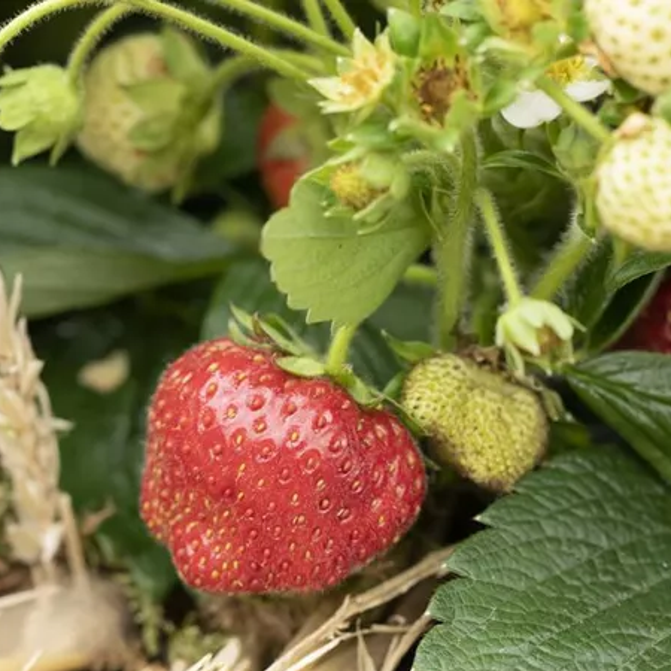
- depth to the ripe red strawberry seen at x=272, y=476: 29.0 centimeters.
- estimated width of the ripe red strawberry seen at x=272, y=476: 3.8 centimeters.
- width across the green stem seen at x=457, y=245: 0.4 centimeters.
